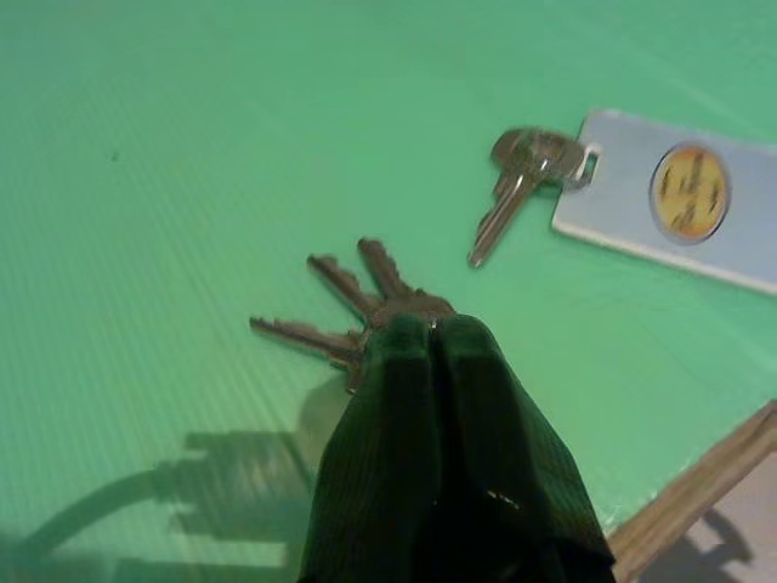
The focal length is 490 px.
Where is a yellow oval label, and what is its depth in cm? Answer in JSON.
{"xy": [686, 196], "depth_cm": 14.9}
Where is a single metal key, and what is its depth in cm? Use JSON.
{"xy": [517, 182], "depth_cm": 15.4}
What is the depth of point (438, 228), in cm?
15.1
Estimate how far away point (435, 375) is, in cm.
7.6
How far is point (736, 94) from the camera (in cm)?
16.8
